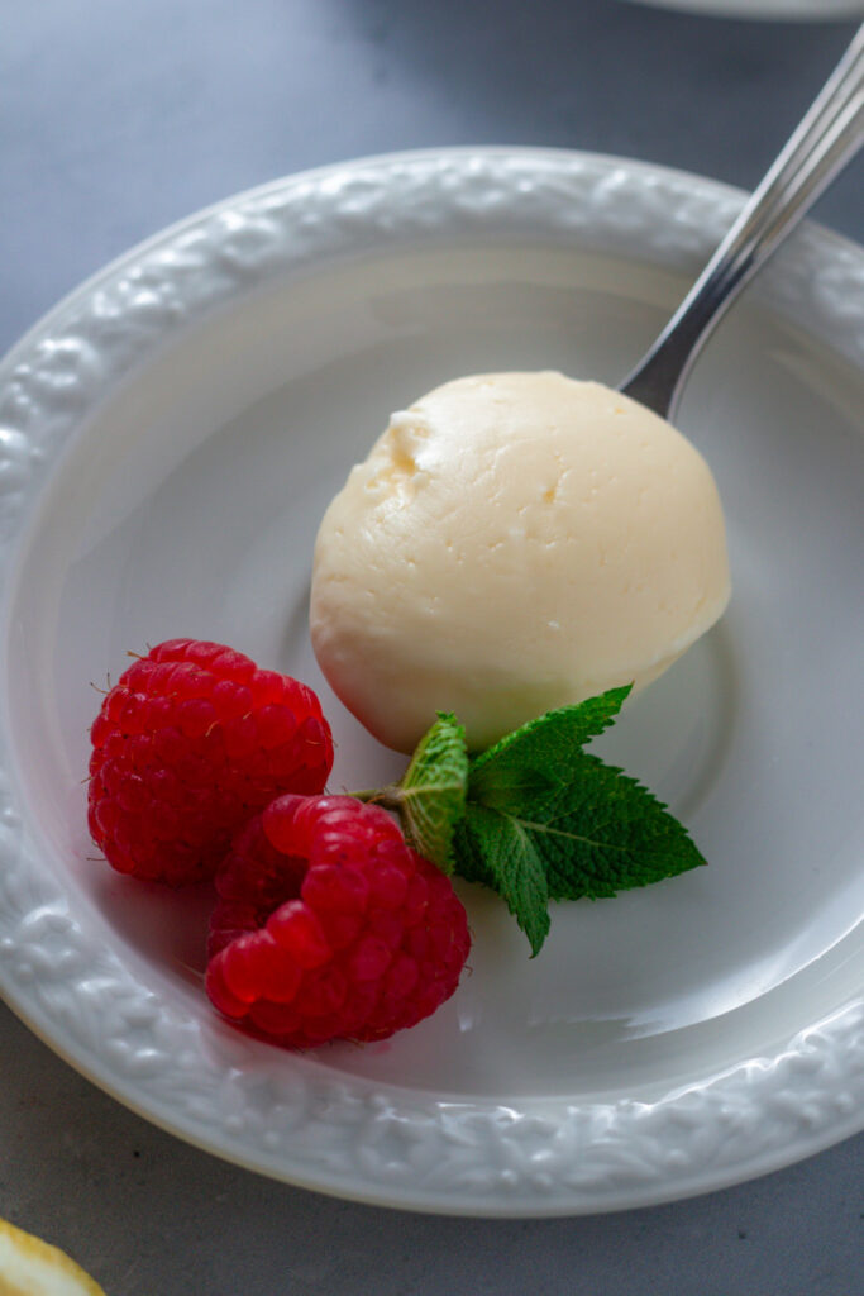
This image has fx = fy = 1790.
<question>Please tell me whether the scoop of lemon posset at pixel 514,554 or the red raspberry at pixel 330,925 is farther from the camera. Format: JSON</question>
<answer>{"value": "scoop of lemon posset"}</answer>
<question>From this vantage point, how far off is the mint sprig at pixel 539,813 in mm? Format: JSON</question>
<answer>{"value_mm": 170}</answer>
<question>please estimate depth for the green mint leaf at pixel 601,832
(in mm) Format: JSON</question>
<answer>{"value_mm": 172}</answer>
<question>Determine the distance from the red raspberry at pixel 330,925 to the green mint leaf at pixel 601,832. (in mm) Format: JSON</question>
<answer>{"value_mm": 34}</answer>
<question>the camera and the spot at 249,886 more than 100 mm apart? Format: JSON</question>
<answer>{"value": true}</answer>
